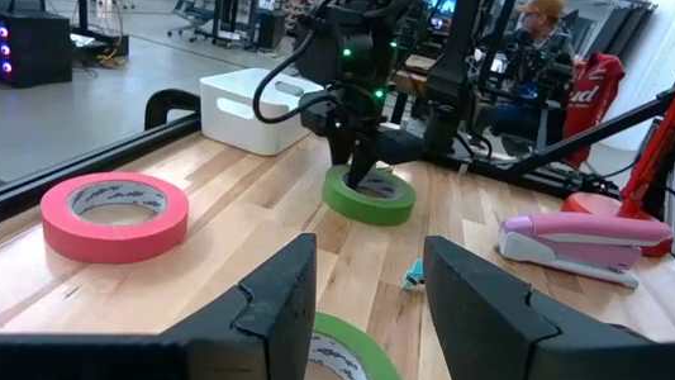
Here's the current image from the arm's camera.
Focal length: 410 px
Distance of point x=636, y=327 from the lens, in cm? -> about 41.6 centimeters
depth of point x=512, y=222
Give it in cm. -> about 48.1 centimeters
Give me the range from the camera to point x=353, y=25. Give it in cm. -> about 42.4 centimeters
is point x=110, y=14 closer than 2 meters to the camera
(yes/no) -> no
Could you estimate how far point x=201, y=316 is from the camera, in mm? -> about 65 millimeters
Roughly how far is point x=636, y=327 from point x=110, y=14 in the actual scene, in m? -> about 4.998 meters
